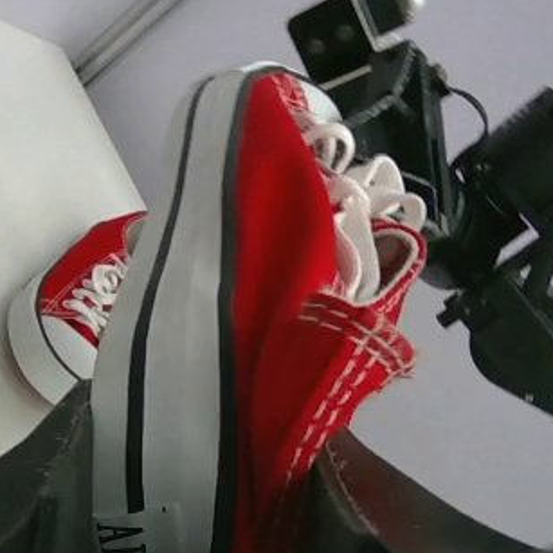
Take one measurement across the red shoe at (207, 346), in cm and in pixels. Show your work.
Actual size ≈ 4.9 cm
Edges: (113, 316), (363, 397)
Size in pixels = √((363 − 113)² + (397 − 316)²) = 263 px
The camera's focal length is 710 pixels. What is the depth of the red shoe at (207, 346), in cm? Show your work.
Distance = focal length × actual size ÷ size in pixels = 710 × 4.9 ÷ 263 = 13.2 cm
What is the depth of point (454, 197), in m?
0.355
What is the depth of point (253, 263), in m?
0.137
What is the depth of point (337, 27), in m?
0.371
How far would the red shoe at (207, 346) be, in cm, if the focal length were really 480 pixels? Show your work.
Distance = focal length × actual size ÷ size in pixels = 480 × 4.9 ÷ 263 = 8.9 cm
